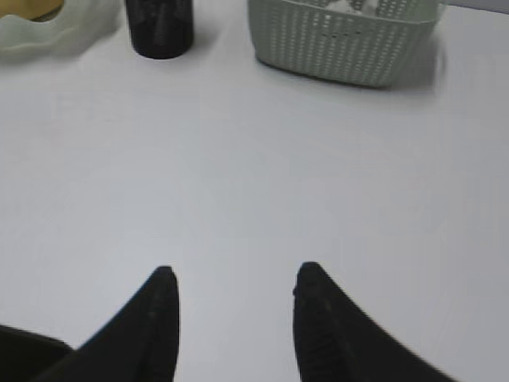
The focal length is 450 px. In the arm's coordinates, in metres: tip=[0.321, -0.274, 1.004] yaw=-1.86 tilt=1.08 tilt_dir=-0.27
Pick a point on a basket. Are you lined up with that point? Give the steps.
Basket: pixel (345, 37)
Where the gripper would land if it went straight down: below the picture
Offset right in the picture ≈ 0.109 m
Offset up in the picture ≈ 0.356 m
Picture right, in the arm's axes = (cos(yaw), sin(yaw)) = (cos(-1.86), sin(-1.86)) = (-0.285, -0.958)
Picture up, in the arm's axes = (-sin(yaw), cos(yaw)) = (0.958, -0.285)
Move = offset right × picture right + offset up × picture up = 0.109 × (-0.285, -0.958) + 0.356 × (0.958, -0.285) = (0.310, -0.206) m
Target = tip + move = (0.321, -0.274) + (0.310, -0.206) = (0.631, -0.480) m
Distance to move = √(0.310² + (-0.206)²) = 0.372 m
Lined up (within 0.02 m)? 0.372 ≥ 0.02, so no
